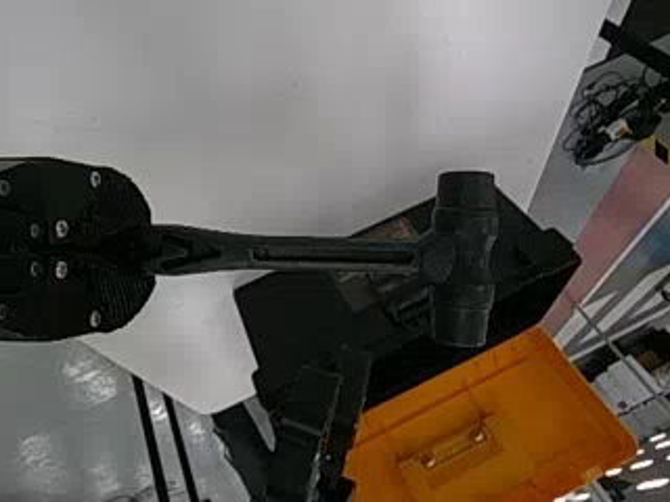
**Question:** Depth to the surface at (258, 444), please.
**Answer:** 188.5 centimeters

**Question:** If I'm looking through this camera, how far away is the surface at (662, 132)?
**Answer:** 239.9 centimeters

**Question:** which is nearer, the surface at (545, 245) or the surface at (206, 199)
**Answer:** the surface at (206, 199)

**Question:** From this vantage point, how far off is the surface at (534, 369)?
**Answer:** 63.0 centimeters

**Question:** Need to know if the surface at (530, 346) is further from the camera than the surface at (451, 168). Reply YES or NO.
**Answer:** YES

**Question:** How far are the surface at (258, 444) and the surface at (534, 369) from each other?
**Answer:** 153.4 centimeters

